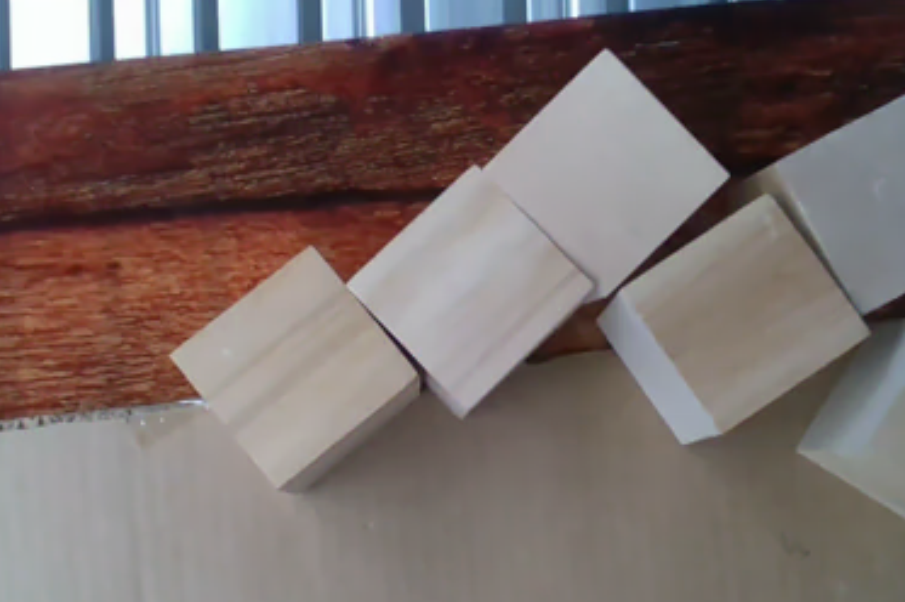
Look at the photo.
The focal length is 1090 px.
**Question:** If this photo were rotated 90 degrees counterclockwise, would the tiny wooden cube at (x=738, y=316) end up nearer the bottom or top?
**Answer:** top

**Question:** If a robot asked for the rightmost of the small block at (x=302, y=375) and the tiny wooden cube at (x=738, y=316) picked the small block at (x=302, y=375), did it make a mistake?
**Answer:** yes

